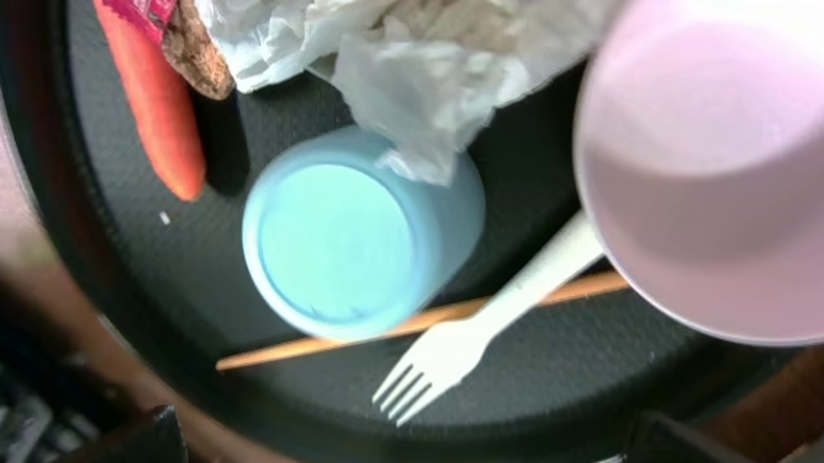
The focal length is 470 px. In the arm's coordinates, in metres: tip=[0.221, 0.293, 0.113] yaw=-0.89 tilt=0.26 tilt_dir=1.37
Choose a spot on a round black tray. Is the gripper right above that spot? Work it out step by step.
Round black tray: at (594, 360)
Spot straight below the gripper: (451, 279)
Gap right in the picture ≈ 0.064 m
Gap up in the picture ≈ -0.034 m
Picture right, in the arm's axes = (cos(yaw), sin(yaw)) = (cos(-0.89), sin(-0.89)) = (0.629, -0.777)
Picture up, in the arm's axes = (-sin(yaw), cos(yaw)) = (0.777, 0.629)
Move = gap right · picture right + gap up · picture up = 0.064 · (0.629, -0.777) + (-0.034) · (0.777, 0.629) = (0.014, -0.071) m
Goal = tip + move = (0.221, 0.293) + (0.014, -0.071) = (0.235, 0.222) m
Distance to move = √(0.014² + (-0.071)²) = 0.072 m
Lined up (within 0.02 m)? 0.072 ≥ 0.02, so no
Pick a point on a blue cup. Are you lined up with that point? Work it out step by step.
Blue cup: at (359, 234)
Spot straight below the gripper: (451, 279)
Gap right in the picture ≈ -0.019 m
Gap up in the picture ≈ 0.034 m
Picture right, in the arm's axes = (cos(yaw), sin(yaw)) = (cos(-0.89), sin(-0.89)) = (0.629, -0.777)
Picture up, in the arm's axes = (-sin(yaw), cos(yaw)) = (0.777, 0.629)
Move = gap right · picture right + gap up · picture up = -0.019 · (0.629, -0.777) + 0.034 · (0.777, 0.629) = (0.014, 0.036) m
Goal = tip + move = (0.221, 0.293) + (0.014, 0.036) = (0.235, 0.329) m
Distance to move = √(0.014² + 0.036²) = 0.039 m
Lined up (within 0.02 m)? 0.039 ≥ 0.02, so no
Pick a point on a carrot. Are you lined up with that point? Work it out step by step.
Carrot: at (153, 82)
Spot straight below the gripper: (451, 279)
Gap right in the picture ≈ -0.125 m
Gap up in the picture ≈ 0.084 m
Picture right, in the arm's axes = (cos(yaw), sin(yaw)) = (cos(-0.89), sin(-0.89)) = (0.629, -0.777)
Picture up, in the arm's axes = (-sin(yaw), cos(yaw)) = (0.777, 0.629)
Move = gap right · picture right + gap up · picture up = -0.125 · (0.629, -0.777) + 0.084 · (0.777, 0.629) = (-0.013, 0.150) m
Goal = tip + move = (0.221, 0.293) + (-0.013, 0.150) = (0.208, 0.443) m
Distance to move = √((-0.013)² + 0.150²) = 0.151 m
Lined up (within 0.02 m)? 0.151 ≥ 0.02, so no
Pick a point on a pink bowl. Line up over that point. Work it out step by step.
Pink bowl: at (723, 142)
Spot straight below the gripper: (451, 279)
Gap right in the picture ≈ 0.101 m
Gap up in the picture ≈ 0.060 m
Picture right, in the arm's axes = (cos(yaw), sin(yaw)) = (cos(-0.89), sin(-0.89)) = (0.629, -0.777)
Picture up, in the arm's axes = (-sin(yaw), cos(yaw)) = (0.777, 0.629)
Move = gap right · picture right + gap up · picture up = 0.101 · (0.629, -0.777) + 0.060 · (0.777, 0.629) = (0.110, -0.041) m
Goal = tip + move = (0.221, 0.293) + (0.110, -0.041) = (0.331, 0.252) m
Distance to move = √(0.110² + (-0.041)²) = 0.117 m
Lined up to begin with (within 0.02 m)? 0.117 ≥ 0.02, so no
